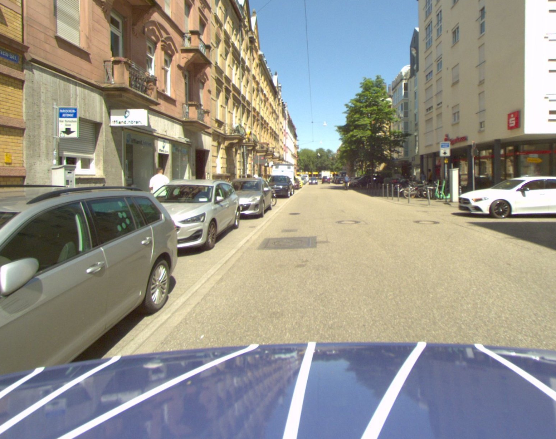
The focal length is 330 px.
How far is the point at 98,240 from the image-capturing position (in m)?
3.28

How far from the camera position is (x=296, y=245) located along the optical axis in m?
7.78

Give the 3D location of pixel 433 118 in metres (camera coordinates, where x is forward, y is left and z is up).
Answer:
(24.86, -12.89, 8.24)

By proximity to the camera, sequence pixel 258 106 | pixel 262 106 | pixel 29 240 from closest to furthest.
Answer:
pixel 29 240 < pixel 258 106 < pixel 262 106

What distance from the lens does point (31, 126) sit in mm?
7947

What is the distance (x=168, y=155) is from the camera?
1711cm

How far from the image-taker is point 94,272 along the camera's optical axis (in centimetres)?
304

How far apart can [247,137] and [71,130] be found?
19.9 meters

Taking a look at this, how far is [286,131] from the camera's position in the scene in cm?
7249

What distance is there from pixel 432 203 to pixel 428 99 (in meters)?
14.2

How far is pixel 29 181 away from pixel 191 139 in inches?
390

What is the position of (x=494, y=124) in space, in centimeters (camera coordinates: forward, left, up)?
(1596, -1172, 508)

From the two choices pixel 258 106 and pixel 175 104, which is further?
pixel 258 106

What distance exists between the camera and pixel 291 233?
9.25m

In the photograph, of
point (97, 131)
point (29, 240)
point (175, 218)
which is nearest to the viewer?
point (29, 240)

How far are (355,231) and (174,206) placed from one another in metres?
4.80

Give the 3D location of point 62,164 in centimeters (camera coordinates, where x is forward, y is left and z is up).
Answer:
(940, 577, 153)

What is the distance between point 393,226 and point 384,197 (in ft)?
42.7

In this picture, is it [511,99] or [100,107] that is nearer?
[100,107]

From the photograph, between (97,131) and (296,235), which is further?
(97,131)

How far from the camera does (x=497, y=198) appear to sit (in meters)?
10.00

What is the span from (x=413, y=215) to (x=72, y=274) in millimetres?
11927

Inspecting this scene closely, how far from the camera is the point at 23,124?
7.70 m
